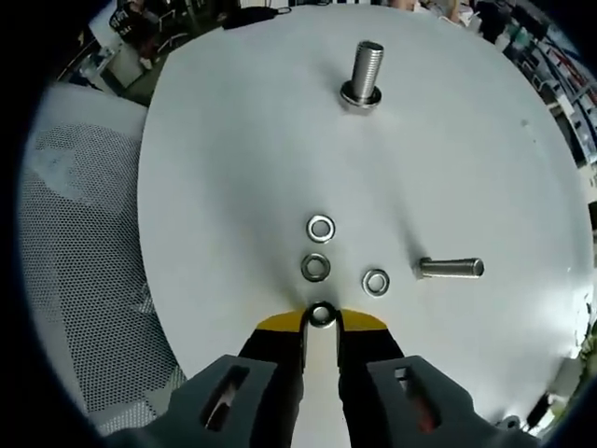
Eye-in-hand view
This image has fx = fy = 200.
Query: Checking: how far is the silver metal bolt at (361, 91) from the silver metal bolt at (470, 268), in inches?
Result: 5.6
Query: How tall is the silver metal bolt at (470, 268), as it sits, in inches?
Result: 2.4
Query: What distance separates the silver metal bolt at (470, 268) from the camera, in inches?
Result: 2.7
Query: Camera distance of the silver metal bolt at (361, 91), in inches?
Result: 5.0
